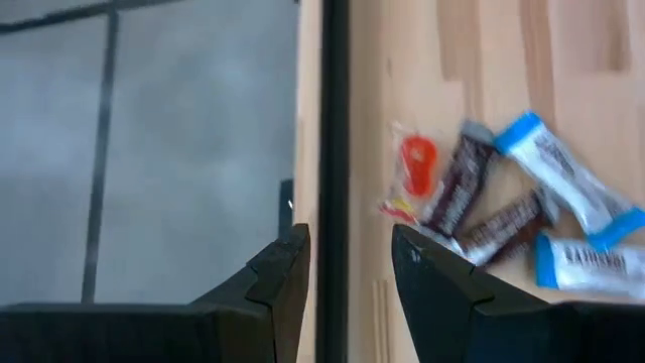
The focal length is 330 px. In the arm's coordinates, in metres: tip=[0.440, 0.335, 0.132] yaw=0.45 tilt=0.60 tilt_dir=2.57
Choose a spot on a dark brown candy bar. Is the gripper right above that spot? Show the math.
Dark brown candy bar: pixel (460, 187)
Where the gripper would land: (403, 237)
Gap right in the picture ≈ 0.040 m
Gap up in the picture ≈ 0.033 m
Picture right, in the arm's axes = (cos(yaw), sin(yaw)) = (cos(0.45), sin(0.45)) = (0.900, 0.435)
Picture up, in the arm's axes = (-sin(yaw), cos(yaw)) = (-0.435, 0.900)
Move = gap right × picture right + gap up × picture up = 0.040 × (0.900, 0.435) + 0.033 × (-0.435, 0.900) = (0.022, 0.047) m
Target = tip + move = (0.440, 0.335) + (0.022, 0.047) = (0.462, 0.382) m
Length of the move = √(0.022² + 0.047²) = 0.052 m
Lined up (within 0.02 m)? 0.052 ≥ 0.02, so no
